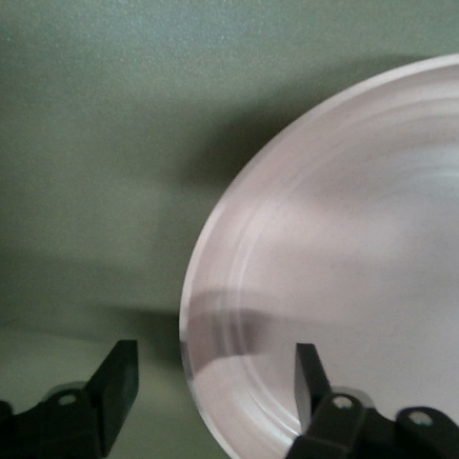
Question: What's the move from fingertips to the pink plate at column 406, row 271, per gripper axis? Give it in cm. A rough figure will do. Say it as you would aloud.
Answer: Right by eight centimetres, up by four centimetres, forward by zero centimetres

